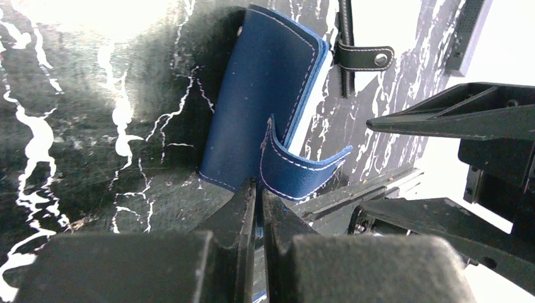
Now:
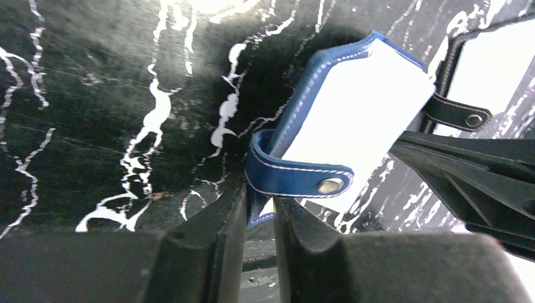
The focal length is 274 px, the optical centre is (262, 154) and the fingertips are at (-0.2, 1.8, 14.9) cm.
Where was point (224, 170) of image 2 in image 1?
[145, 177]
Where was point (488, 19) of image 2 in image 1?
out of view
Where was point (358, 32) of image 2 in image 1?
[235, 5]
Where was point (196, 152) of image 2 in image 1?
[105, 168]
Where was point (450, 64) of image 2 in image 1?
[346, 13]
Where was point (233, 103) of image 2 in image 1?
[125, 108]
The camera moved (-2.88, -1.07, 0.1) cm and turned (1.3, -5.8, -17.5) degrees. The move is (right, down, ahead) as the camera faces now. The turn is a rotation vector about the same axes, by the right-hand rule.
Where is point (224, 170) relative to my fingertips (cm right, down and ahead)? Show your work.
In image 1: (145, 177)
Lens distortion: small
Corrected for the turn = (145, 177) rotated by (-1.3, 5.8, 17.5) degrees = (174, 151)
Parallax in x = 174 - 224 = -50 px
Pixels from centre = 174 - 262 = -88 px
Depth = (focal length * move right - pixels from centre * move ahead) / parallax = (274 * (-2.88) - (-88) * 0.1) / (-50) = (-789.12 - (-8.8)) / (-50) = -780.32 / (-50) = 15.6 cm
Right of the camera = (x - centre x) * depth / focal length = (224 - 262) * 15.6 / 274 = -2.2 cm
Down from the camera = (y - centre y) * depth / focal length = (170 - 154) * 15.6 / 274 = 0.9 cm
Offset = (right, down, depth) - fingertips = (-2.2, 0.9, 15.6) - (-0.2, 1.8, 14.9) = (-2.0, -0.9, 0.7) cm
Between the fingers? maybe
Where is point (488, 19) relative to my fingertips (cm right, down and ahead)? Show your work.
In image 1: out of view, so can't triangulate
Depth ≈ 22.7 cm
Right of the camera ≈ 19.1 cm
Down from the camera ≈ -11.3 cm
Offset = (right, down, depth) - fingertips = (19.1, -11.3, 22.7) - (-0.2, 1.8, 14.9) = (19.3, -13.1, 7.8) cm
Between the fingers? no
